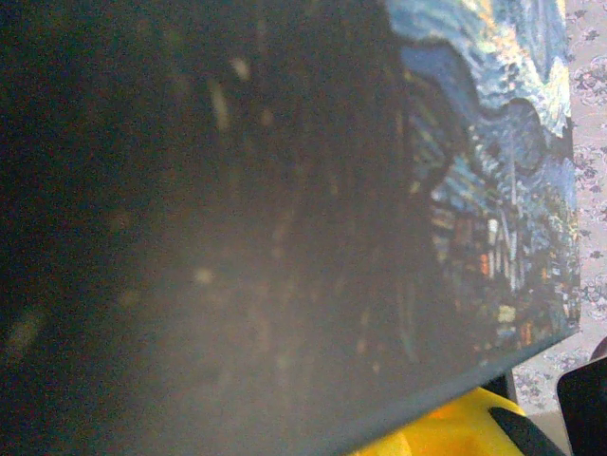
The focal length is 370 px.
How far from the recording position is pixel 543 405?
542 mm

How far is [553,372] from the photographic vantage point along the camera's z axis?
0.529m

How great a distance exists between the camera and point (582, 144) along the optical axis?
0.478 m

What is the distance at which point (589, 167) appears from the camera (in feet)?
1.565

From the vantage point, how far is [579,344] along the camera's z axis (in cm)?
50.3

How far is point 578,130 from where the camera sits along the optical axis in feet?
1.575

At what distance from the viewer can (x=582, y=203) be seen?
0.484 metres

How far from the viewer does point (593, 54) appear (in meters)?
0.465

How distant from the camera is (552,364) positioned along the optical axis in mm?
528
